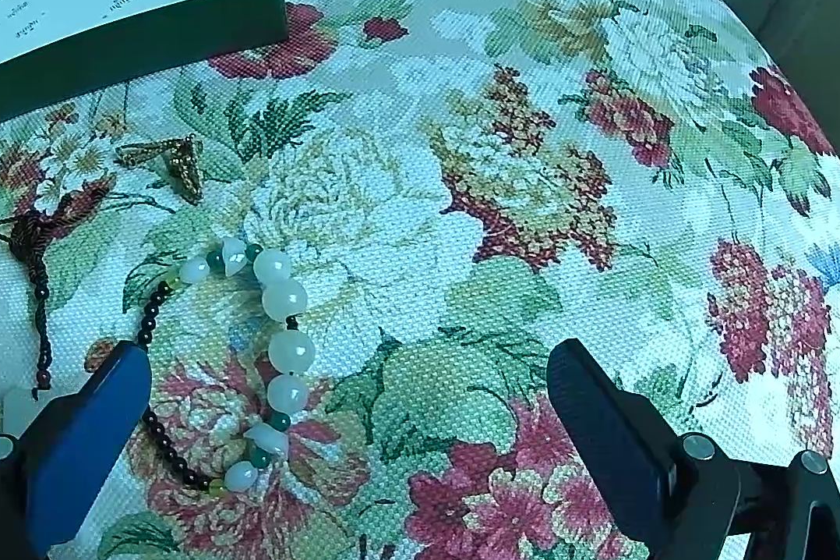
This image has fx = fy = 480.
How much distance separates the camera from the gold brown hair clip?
roughly 18cm
